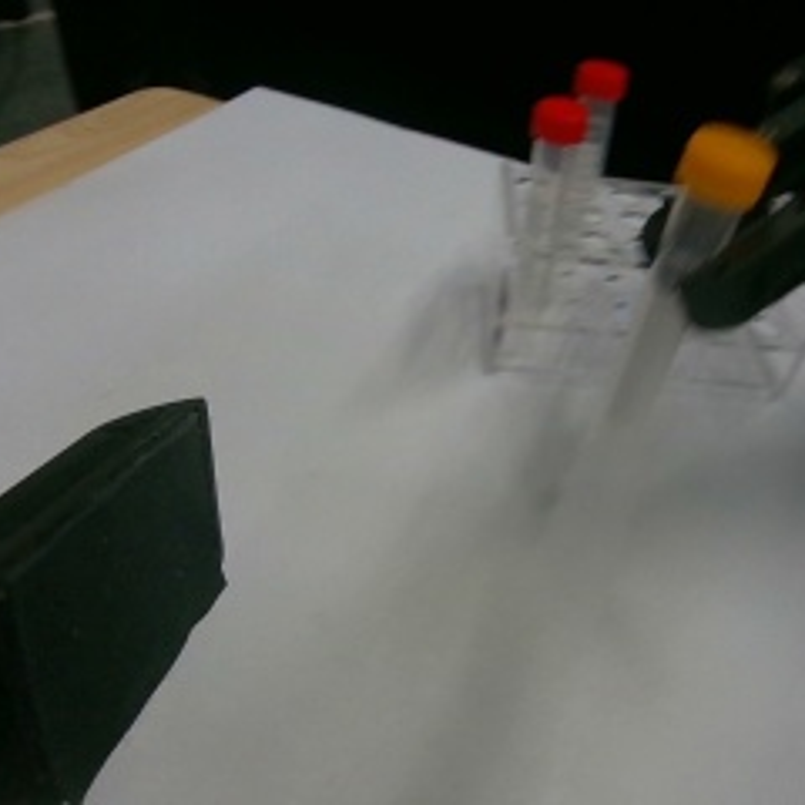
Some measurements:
Q1. Wider than 0.8 centimetres? I mean the orange cap located at x=729, y=159. (Y/N)
A1. Y

Q2. Let me know the depth of the red cap located at x=602, y=75.
A2. Roughly 32.0 centimetres from the viewpoint.

Q3. depth of the orange cap located at x=729, y=159
A3. 17.3 centimetres from the camera.

